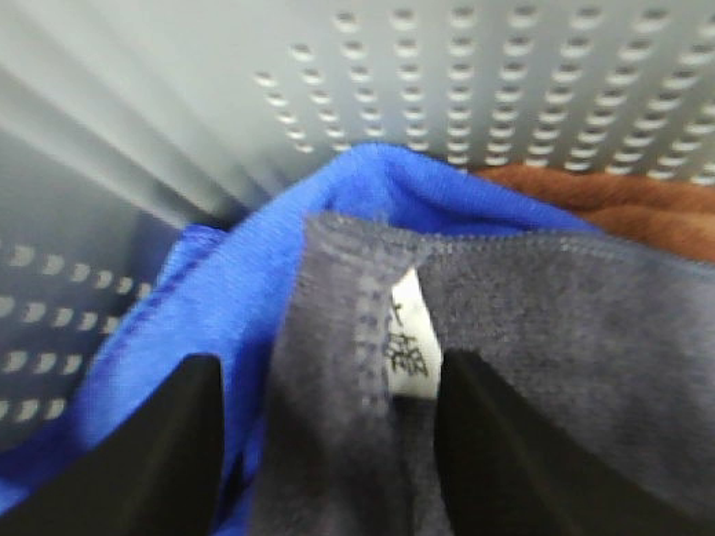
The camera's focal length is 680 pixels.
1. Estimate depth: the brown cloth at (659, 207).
0.176 m
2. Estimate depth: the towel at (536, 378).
0.147 m
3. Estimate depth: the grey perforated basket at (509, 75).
0.135 m
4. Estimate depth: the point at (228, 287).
0.164 m
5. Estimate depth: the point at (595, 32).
0.119 m
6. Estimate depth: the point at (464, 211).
0.170 m
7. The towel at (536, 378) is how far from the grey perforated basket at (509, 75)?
0.063 m
